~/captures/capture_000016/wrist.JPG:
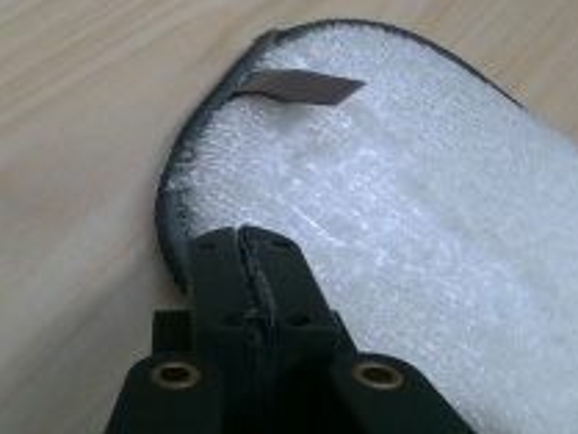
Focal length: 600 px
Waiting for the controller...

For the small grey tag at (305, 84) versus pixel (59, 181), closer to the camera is pixel (59, 181).
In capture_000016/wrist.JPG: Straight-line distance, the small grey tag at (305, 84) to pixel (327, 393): 3.8 inches.
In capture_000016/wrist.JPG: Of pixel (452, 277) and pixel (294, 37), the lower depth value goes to pixel (452, 277).
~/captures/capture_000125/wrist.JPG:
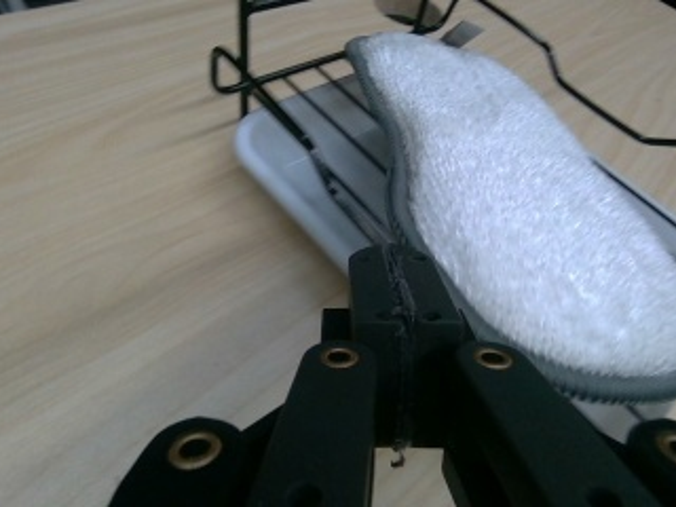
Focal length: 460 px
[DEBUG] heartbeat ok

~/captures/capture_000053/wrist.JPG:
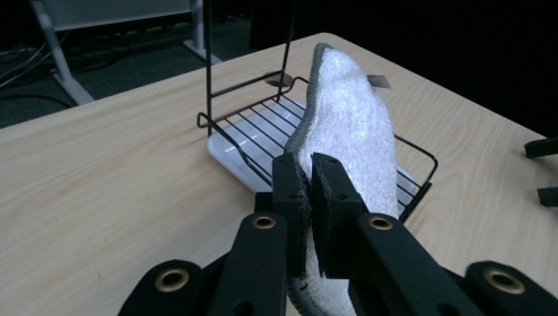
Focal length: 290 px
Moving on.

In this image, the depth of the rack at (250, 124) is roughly 12.5 inches.
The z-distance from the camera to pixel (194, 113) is 13.7 inches.
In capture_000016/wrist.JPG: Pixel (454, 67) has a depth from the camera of 6.9 inches.
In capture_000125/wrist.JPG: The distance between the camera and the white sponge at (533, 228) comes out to 5.0 inches.
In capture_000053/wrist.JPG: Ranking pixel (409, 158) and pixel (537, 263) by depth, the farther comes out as pixel (409, 158).
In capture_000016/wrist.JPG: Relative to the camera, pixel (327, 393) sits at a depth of 2.8 inches.
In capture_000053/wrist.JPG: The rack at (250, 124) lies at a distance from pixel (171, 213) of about 5.0 inches.
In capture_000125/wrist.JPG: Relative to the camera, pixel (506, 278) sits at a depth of 4.5 inches.
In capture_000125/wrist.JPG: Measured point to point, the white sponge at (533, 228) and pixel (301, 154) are 3.8 inches apart.
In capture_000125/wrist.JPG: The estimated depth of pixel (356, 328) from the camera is 3.1 inches.
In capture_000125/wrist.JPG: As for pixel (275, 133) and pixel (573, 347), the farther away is pixel (275, 133).
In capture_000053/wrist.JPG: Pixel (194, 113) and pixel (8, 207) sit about 7.5 inches from each other.
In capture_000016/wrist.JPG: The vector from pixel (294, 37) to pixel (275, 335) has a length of 4.2 inches.
